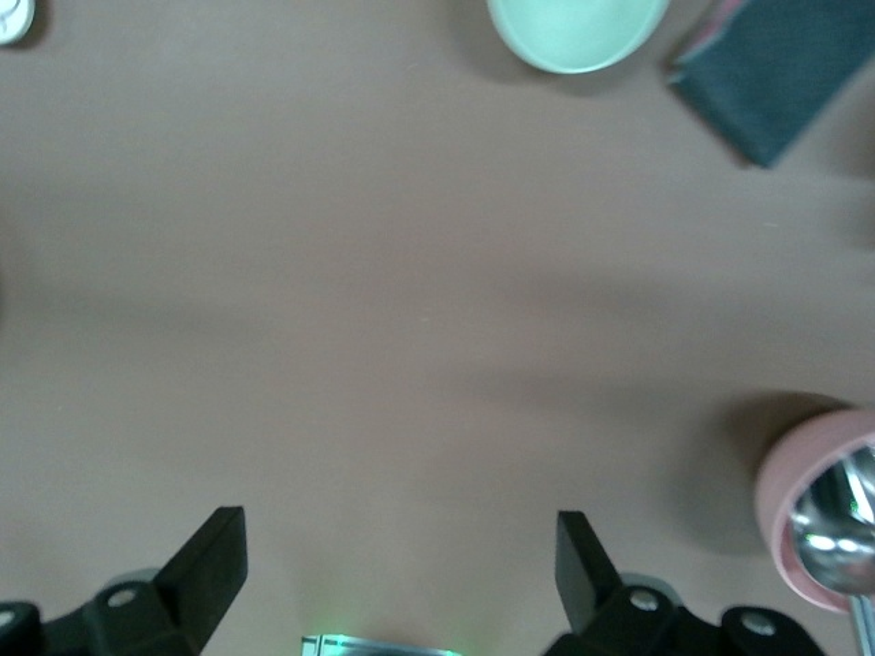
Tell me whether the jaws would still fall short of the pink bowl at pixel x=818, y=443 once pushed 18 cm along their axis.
yes
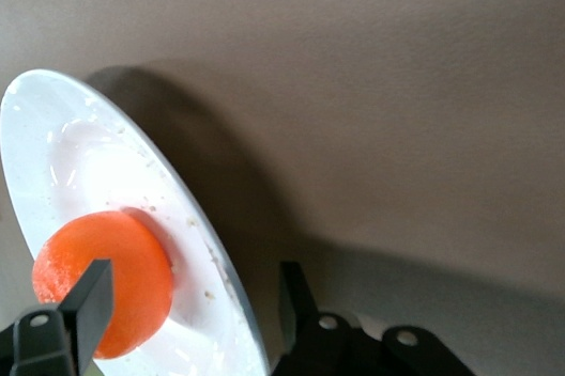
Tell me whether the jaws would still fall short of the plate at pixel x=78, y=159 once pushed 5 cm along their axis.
yes
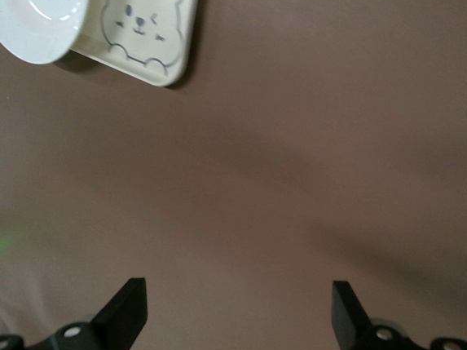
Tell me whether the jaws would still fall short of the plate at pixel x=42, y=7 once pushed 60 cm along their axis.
no
